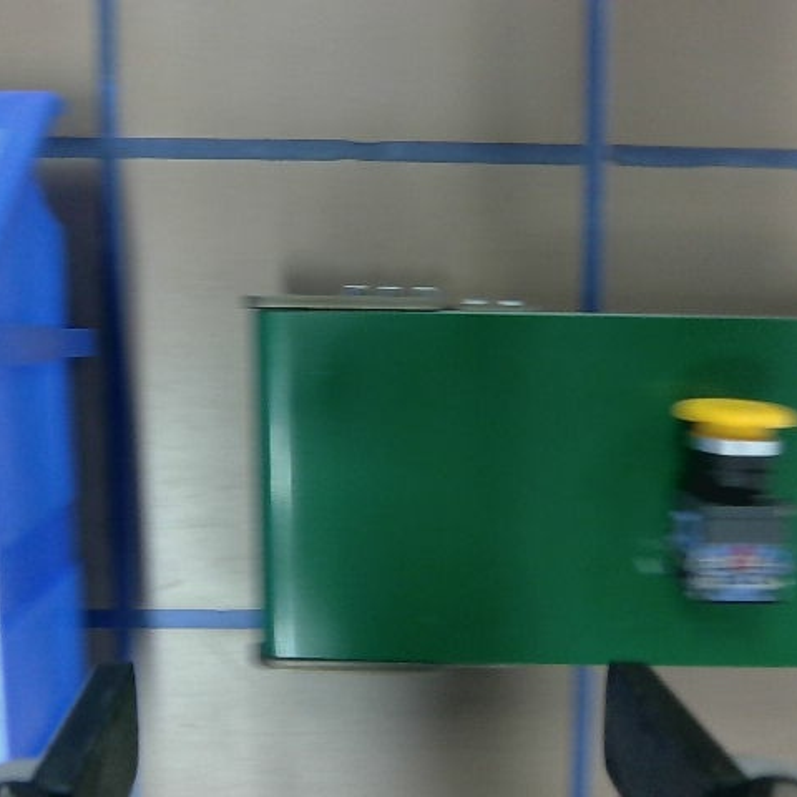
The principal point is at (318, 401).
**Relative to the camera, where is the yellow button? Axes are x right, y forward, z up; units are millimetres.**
[167, 310, -40]

